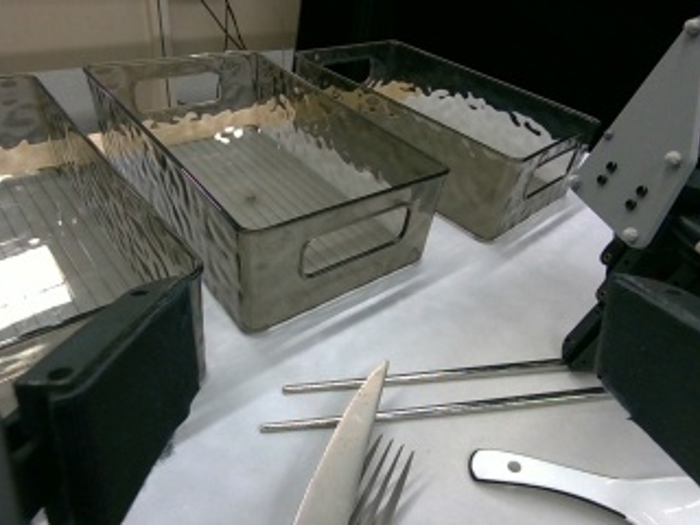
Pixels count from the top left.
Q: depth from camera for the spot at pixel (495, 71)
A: ~34.4 inches
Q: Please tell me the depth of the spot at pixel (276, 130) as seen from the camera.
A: ~18.5 inches
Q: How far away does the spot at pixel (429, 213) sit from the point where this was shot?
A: ~12.7 inches
